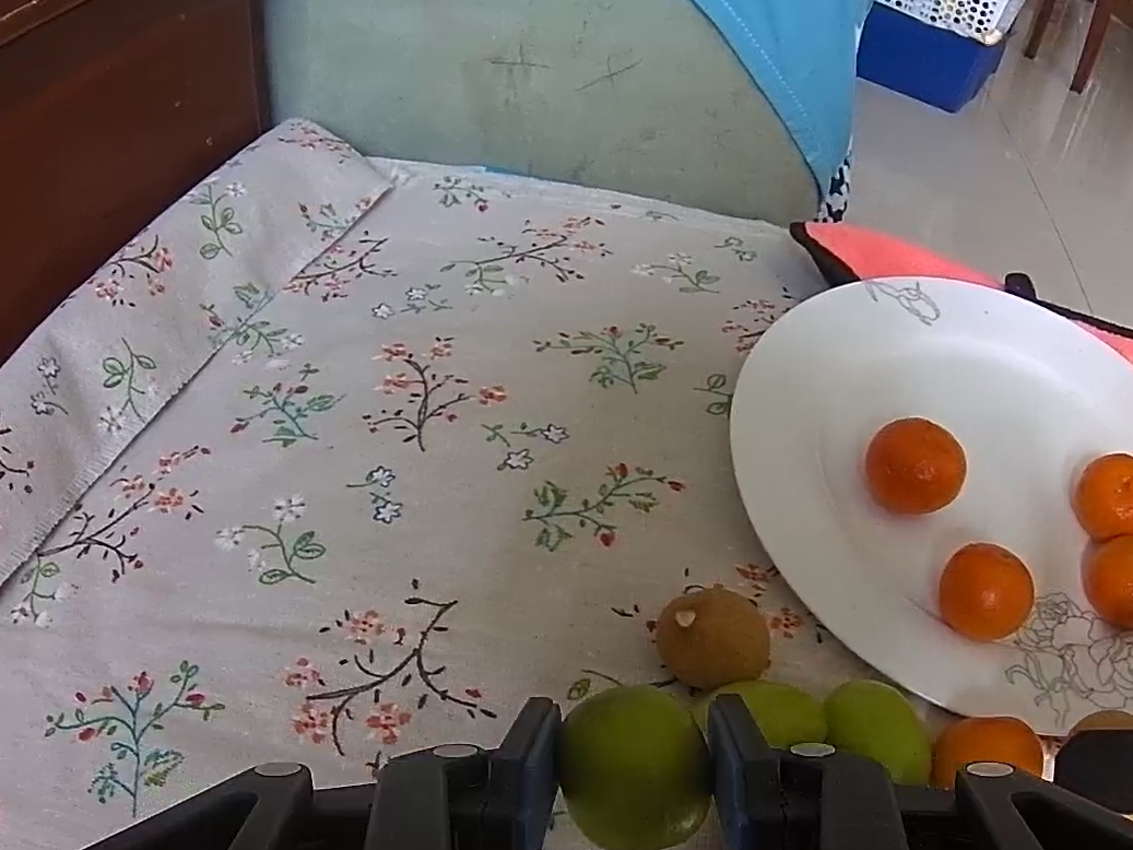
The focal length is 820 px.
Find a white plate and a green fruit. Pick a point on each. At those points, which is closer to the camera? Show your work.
White plate: pixel (1037, 399), depth ≈ 31.0 cm
Green fruit: pixel (630, 754), depth ≈ 13.4 cm
Depths: 13.4 < 31.0
Closer: green fruit
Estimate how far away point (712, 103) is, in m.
0.372
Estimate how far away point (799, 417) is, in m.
0.284
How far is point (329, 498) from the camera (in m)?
0.250
